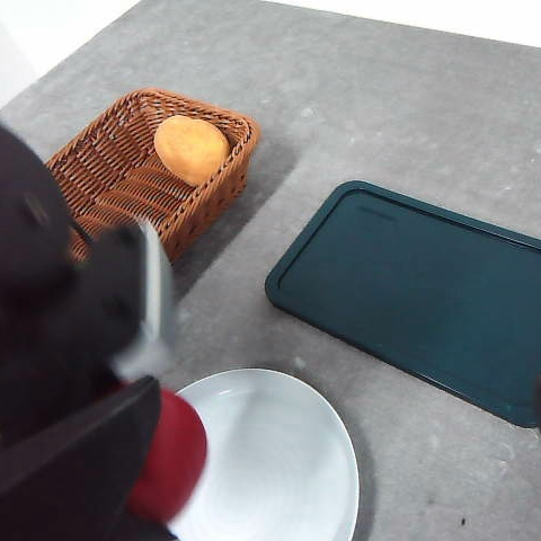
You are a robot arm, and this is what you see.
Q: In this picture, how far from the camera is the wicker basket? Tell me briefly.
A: It's 58.1 centimeters away.
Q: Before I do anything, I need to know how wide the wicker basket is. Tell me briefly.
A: Maybe 18.8 centimeters.
